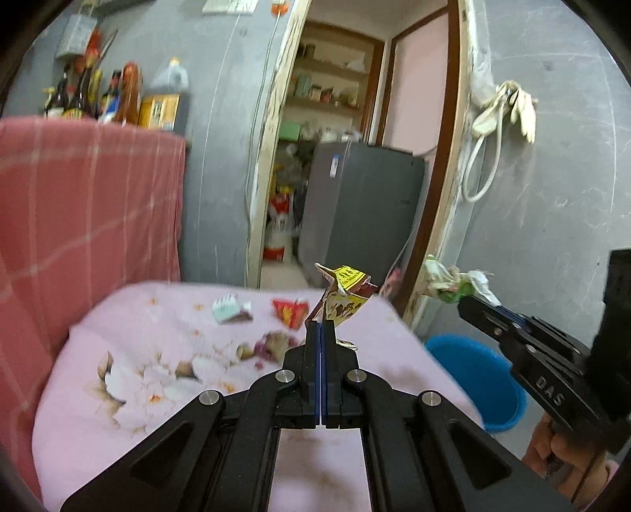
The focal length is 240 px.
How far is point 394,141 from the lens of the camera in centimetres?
152.0

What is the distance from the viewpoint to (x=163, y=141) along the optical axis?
1.171 feet

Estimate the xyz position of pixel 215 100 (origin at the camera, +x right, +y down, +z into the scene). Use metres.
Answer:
(-0.284, -0.465, 0.521)

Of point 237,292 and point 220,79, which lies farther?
point 220,79

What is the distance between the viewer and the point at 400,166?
1.12m

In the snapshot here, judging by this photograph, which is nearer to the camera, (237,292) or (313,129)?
(237,292)

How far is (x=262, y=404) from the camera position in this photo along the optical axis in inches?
2.45

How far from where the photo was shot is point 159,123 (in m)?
0.44

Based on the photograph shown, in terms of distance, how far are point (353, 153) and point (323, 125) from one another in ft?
3.32

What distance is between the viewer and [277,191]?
5.360 feet

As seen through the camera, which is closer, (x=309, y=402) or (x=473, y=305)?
(x=309, y=402)

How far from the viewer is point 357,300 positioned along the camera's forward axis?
0.480 ft

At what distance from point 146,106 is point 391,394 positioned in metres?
0.73

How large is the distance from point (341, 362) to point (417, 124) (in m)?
1.61

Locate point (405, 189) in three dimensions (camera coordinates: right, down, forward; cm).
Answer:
(46.8, -40.3, 117.9)

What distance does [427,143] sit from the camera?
3.813 ft

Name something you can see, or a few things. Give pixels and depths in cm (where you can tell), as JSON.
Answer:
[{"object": "grey appliance", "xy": [357, 209], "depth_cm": 115.3}, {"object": "yellow wrapper", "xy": [345, 299], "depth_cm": 14.0}, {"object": "red wrapper", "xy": [290, 311], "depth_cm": 29.3}, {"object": "pink table", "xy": [118, 414]}]

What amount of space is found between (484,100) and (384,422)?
1033mm
